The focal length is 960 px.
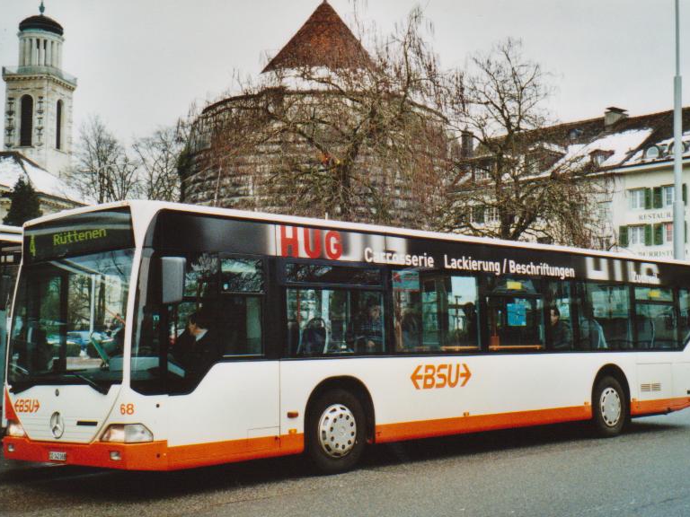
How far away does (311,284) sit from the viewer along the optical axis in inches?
394

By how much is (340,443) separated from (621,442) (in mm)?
4942

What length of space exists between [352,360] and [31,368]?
3.29 m

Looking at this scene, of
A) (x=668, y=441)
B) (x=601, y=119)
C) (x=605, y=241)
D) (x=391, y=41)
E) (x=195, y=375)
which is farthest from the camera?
(x=601, y=119)

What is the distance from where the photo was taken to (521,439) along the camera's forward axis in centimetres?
1383

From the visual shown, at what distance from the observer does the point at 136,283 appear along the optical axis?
27.9 ft

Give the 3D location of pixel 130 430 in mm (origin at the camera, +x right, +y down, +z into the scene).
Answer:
(-1859, 1492, 8333)

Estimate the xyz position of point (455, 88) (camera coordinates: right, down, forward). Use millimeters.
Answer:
(2462, -3808, 21530)

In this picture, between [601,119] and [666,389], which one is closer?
[666,389]

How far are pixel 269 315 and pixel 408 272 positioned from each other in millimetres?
2170

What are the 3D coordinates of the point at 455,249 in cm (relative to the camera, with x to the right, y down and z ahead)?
(137, -12, 1186)

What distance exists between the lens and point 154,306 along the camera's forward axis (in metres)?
8.50

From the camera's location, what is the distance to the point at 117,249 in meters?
8.75

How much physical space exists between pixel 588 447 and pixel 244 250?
580 cm

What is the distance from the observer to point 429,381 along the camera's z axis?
11170 mm

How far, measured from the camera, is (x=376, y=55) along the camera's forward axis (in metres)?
20.7

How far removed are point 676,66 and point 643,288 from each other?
9.88 metres

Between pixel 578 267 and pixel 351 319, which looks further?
pixel 578 267

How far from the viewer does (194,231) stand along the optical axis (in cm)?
903

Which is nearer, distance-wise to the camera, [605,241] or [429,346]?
[429,346]

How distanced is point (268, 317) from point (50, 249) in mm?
2226

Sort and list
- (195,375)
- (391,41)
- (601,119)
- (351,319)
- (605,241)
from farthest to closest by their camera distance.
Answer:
(601,119), (605,241), (391,41), (351,319), (195,375)

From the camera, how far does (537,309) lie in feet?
42.2
